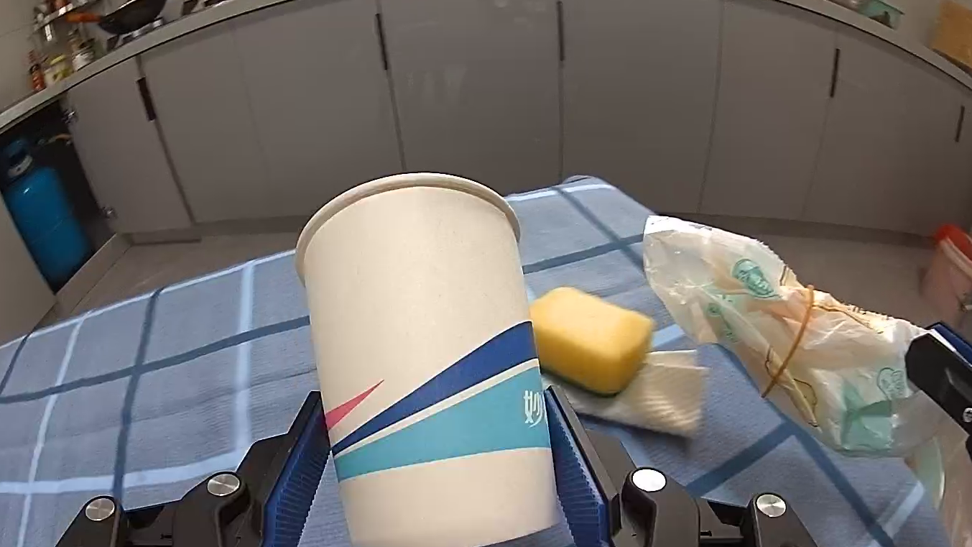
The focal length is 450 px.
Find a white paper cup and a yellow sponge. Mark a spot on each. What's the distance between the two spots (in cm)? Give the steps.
White paper cup: pixel (429, 340), depth ≈ 9.4 cm
Yellow sponge: pixel (591, 340), depth ≈ 21.4 cm
Difference across the image ≈ 8.3 cm
Depth difference = 21.4 - 9.4 = 12.0 cm
Total distance = √(difference across the image² + depth difference²) = √(8.3² + 12.0²) = 14.6 cm
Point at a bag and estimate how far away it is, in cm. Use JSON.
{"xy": [796, 333], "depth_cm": 11.7}
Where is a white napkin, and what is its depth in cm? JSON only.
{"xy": [652, 397], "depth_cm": 21.6}
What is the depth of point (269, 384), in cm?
27.5
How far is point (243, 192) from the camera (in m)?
1.325
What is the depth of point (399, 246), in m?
0.103
